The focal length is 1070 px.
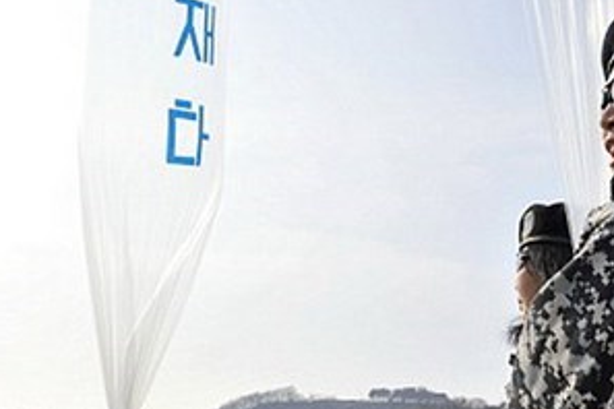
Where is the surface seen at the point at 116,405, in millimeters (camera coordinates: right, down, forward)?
(-1317, 1415, 7686)

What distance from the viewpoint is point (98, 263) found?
7.79 m

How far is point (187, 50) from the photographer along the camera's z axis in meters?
8.23

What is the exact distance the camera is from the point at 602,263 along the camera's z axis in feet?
4.80

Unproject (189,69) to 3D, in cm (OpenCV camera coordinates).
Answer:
(-85, -100, 820)

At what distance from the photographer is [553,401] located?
148cm

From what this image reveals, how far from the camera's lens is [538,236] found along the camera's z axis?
342 cm

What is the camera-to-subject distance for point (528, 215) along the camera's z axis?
140 inches

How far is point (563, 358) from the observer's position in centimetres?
147

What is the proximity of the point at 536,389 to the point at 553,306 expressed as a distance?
0.41 ft

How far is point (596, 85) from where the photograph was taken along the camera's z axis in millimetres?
3274

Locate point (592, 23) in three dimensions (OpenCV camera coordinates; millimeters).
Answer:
(904, -577, 3354)

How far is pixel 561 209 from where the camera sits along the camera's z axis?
3.47m
